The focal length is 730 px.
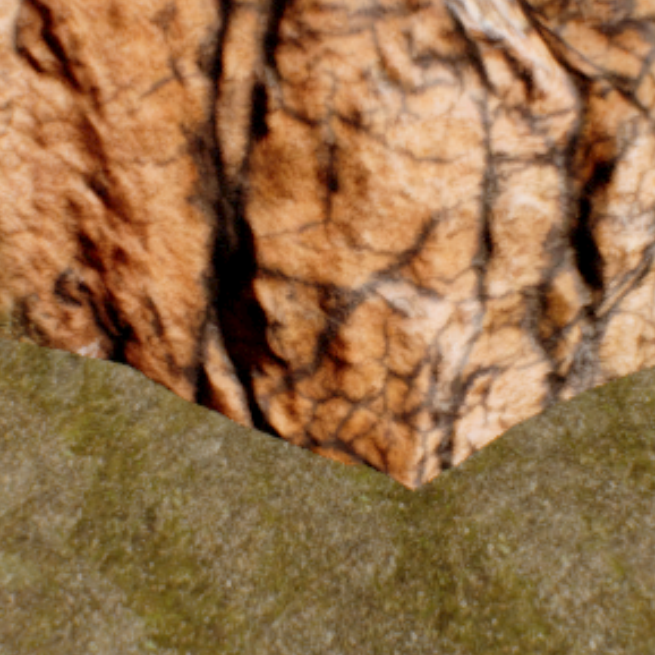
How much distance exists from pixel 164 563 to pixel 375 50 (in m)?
6.73

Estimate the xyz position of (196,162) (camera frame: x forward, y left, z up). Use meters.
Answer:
(8.96, 1.60, 2.06)

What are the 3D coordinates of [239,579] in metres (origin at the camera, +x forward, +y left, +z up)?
(9.21, 1.06, -3.08)

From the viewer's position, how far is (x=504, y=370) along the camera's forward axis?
9.22 metres

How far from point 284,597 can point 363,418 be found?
236cm

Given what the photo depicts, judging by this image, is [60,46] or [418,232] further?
[60,46]

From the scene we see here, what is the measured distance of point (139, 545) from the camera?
9.69 metres

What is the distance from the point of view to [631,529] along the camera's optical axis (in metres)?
8.64

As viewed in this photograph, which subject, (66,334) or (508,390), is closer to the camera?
(508,390)

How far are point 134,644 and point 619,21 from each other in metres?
9.00

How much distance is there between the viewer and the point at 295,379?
967cm

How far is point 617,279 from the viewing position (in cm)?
873

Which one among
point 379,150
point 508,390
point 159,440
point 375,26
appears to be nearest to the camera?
point 375,26

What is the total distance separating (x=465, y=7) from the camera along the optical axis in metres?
7.56

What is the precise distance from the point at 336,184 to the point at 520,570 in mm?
5001

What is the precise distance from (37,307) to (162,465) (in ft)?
10.5

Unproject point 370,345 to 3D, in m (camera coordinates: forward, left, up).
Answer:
(9.05, -0.56, -0.20)

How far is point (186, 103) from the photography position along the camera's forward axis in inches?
341

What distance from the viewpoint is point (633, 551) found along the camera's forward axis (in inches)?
334

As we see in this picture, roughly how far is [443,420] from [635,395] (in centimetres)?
274

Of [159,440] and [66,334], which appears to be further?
[66,334]

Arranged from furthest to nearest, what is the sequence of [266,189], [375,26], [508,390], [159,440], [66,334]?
[66,334] > [159,440] > [508,390] > [266,189] > [375,26]

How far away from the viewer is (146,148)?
921 cm
